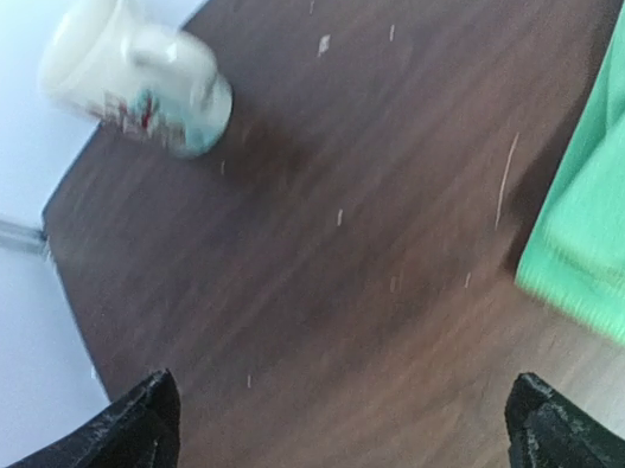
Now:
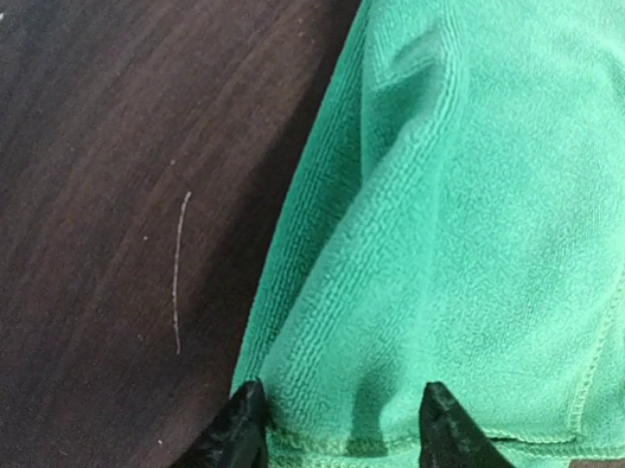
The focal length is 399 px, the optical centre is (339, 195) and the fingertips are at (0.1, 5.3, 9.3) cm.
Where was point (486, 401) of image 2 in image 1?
out of view
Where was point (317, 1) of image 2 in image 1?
[584, 46]
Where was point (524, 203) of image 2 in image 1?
out of view
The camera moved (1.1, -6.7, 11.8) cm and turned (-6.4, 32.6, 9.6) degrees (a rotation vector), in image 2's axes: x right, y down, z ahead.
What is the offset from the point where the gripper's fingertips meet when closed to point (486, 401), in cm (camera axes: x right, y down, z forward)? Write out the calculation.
Match in image 1: out of view, so can't triangulate
Estimated depth ≈ 11.7 cm
Right of the camera ≈ 5.0 cm
Down from the camera ≈ 7.0 cm
From the fingertips = (right, down, depth) − fingertips = (5.0, 7.0, 11.7) − (0.1, 5.3, 9.3) = (4.9, 1.7, 2.4) cm
Between the fingers? no
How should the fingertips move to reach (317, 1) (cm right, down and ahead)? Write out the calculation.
Match in image 1: (584, 46)
Lens distortion: too large to triangulate
Estimated depth ≈ 14.0 cm
Right of the camera ≈ -0.8 cm
Down from the camera ≈ -7.4 cm
From the fingertips = (right, down, depth) − fingertips = (-0.8, -7.4, 14.0) − (0.1, 5.3, 9.3) = (-0.9, -12.7, 4.7) cm
Between the fingers? no
